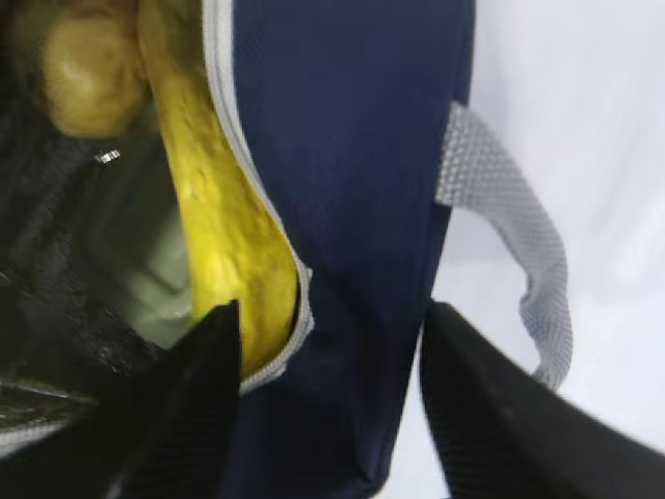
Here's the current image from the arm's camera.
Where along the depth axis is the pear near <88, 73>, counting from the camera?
216 millimetres from the camera.
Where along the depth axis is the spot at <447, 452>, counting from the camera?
102 millimetres from the camera.
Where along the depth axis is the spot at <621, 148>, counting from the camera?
331 millimetres from the camera.
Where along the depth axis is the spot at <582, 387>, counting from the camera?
336 millimetres from the camera.
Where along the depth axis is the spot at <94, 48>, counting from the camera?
216 millimetres from the camera.
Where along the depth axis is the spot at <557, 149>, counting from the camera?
327 millimetres from the camera.
